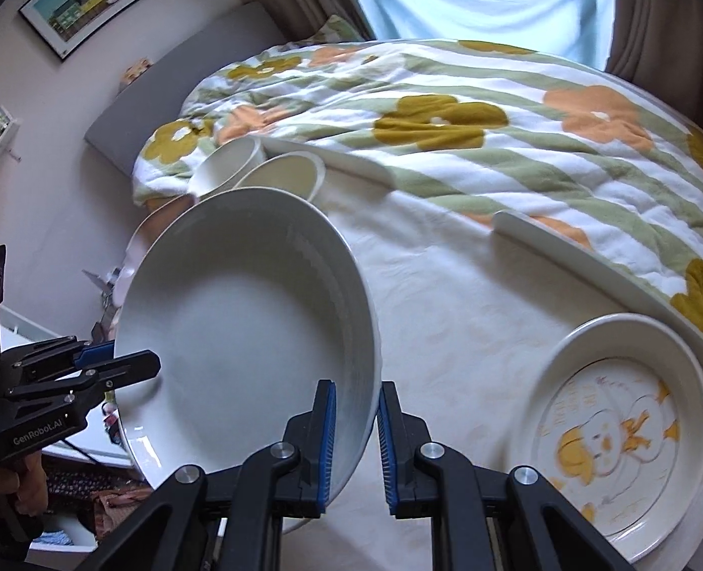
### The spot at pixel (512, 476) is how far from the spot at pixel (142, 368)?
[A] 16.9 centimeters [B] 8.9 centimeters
[A]

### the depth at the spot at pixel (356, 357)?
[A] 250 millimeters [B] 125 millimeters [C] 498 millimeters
[B]

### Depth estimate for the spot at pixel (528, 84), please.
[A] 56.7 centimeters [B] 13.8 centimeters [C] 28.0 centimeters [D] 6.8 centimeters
[A]

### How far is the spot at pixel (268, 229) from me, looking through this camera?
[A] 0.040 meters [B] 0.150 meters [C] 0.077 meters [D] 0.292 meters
[B]

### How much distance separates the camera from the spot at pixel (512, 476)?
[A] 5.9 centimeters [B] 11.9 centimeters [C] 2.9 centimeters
[A]

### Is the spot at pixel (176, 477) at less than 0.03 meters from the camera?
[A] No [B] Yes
[A]

